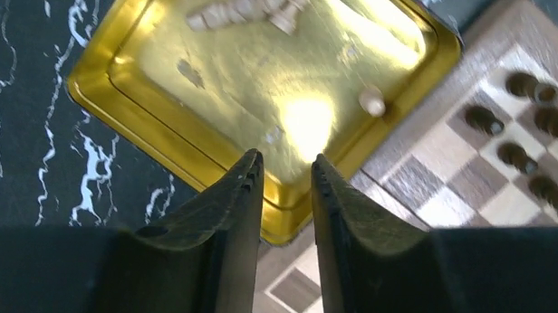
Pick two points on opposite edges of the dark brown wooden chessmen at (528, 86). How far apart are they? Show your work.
True size ~ 3.1 cm
Edge pixels: (506, 78), (556, 97)
Size in pixels = sqrt((556 - 506)**2 + (97 - 78)**2) = 53 px
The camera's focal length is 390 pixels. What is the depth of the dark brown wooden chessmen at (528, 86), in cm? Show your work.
Distance from the camera = focal length * true size / size in pixels = 390 * 3.1 / 53 = 22.8 cm
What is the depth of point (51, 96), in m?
0.290
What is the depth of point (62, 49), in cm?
27.9
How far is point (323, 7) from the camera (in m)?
0.254
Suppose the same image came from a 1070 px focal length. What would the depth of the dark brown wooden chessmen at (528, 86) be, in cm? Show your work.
Distance from the camera = focal length * true size / size in pixels = 1070 * 3.1 / 53 = 62.6 cm
